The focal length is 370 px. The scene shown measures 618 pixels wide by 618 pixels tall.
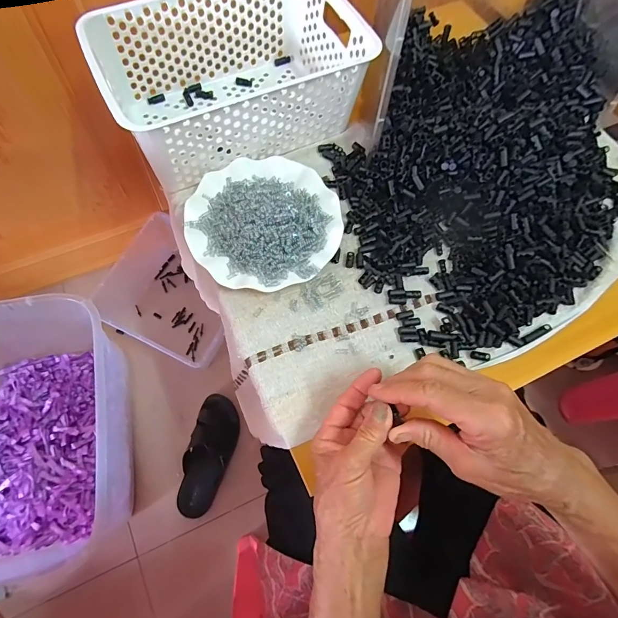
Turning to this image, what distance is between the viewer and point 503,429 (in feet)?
0.832

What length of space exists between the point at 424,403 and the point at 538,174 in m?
0.337

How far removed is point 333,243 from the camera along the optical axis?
43.7 cm

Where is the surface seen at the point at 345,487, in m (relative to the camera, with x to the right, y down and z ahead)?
(0.027, 0.139, 0.283)

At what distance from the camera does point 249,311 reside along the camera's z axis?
0.412m

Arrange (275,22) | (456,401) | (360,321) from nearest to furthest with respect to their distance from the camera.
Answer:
(456,401) → (360,321) → (275,22)

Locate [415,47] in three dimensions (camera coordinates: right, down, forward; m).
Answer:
(0.128, -0.324, 0.486)

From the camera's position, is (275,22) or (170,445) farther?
(170,445)

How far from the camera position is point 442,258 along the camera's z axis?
0.467m

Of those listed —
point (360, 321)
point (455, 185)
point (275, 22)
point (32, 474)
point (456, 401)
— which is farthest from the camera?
point (32, 474)

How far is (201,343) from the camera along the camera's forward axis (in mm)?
888

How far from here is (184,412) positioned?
2.802 feet

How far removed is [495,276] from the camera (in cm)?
44.0

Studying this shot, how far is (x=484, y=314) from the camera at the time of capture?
427 millimetres

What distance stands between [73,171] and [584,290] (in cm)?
82.9

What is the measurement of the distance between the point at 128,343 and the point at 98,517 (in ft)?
1.359

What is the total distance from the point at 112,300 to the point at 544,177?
903 mm

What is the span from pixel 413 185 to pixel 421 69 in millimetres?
153

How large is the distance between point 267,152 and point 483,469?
0.424 meters

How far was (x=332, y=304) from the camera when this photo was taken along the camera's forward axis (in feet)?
1.402

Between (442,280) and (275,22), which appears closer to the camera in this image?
(442,280)

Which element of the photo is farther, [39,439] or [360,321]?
[39,439]

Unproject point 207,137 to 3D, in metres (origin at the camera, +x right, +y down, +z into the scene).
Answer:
(-0.117, -0.193, 0.413)
